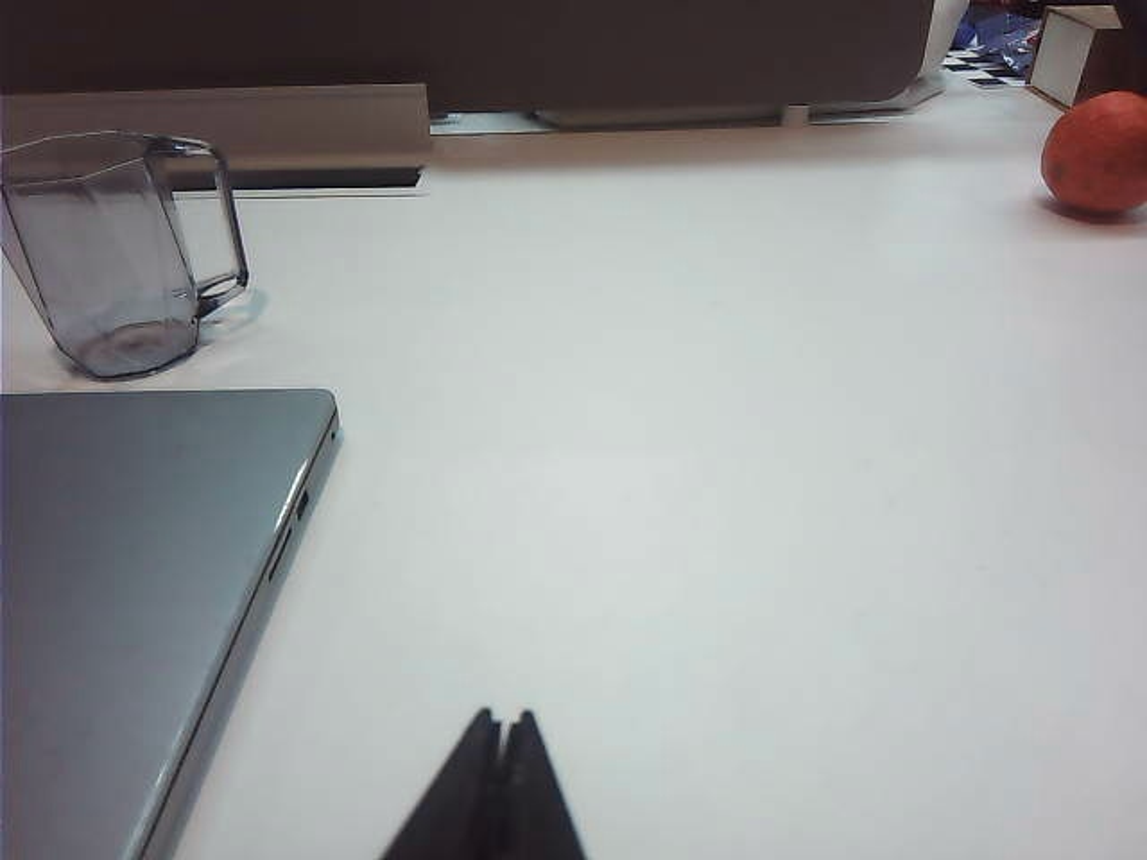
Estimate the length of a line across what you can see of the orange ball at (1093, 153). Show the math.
Physical span ≈ 7.3 cm
Opposite edges: (1093, 97), (1093, 214)
Span in the image = 214 - 97 = 117 px
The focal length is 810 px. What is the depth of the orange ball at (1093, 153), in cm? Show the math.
Depth = focal length × physical span / span in the image = 810 × 7.3 / 117 = 50.5 cm
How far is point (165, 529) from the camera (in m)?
0.29
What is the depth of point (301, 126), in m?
0.68
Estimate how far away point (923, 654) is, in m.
0.26
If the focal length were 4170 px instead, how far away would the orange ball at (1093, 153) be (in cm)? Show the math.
Depth = focal length × physical span / span in the image = 4170 × 7.3 / 117 = 260.2 cm
